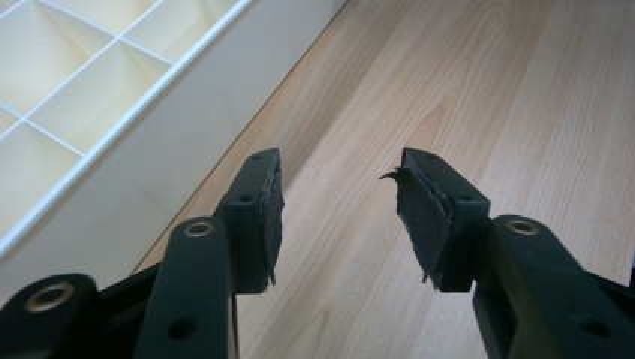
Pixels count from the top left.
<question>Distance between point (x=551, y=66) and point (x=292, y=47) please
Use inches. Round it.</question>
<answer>Approximately 7 in</answer>
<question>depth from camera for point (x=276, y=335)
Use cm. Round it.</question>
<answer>Approximately 15 cm</answer>
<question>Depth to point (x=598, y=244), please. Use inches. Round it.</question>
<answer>Approximately 7 in</answer>
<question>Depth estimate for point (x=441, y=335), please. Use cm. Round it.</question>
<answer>Approximately 15 cm</answer>
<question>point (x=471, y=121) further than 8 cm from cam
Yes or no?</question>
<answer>Yes</answer>
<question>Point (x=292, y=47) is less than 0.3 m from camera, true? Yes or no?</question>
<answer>Yes</answer>
